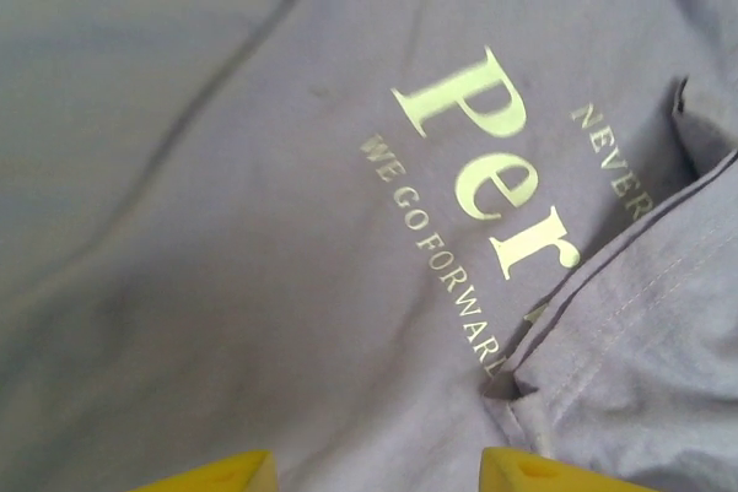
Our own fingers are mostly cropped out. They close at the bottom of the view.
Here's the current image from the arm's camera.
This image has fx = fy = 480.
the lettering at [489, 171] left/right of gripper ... Right
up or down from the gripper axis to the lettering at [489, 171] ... Up
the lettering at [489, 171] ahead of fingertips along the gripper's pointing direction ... 0.118m
